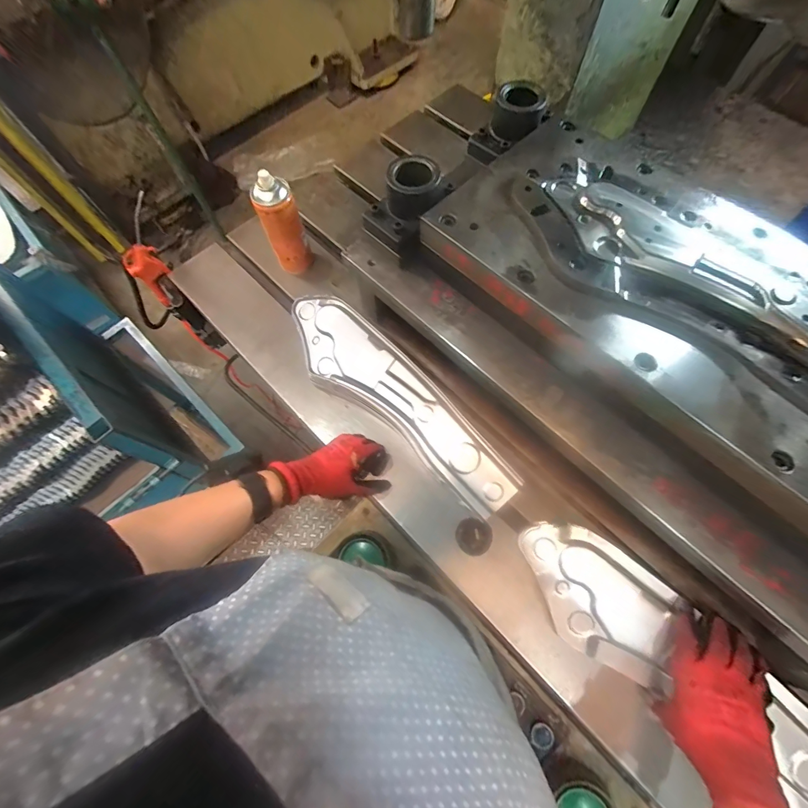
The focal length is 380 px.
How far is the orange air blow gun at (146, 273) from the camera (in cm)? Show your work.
Opposite edges: (121, 256), (171, 303)
Physical span ≈ 13.8 cm
Span in pixels = √((171 − 121)² + (303 − 256)²) = 69 px
Depth = focal length × physical span / span in pixels = 380 × 13.8 / 69 = 76.0 cm
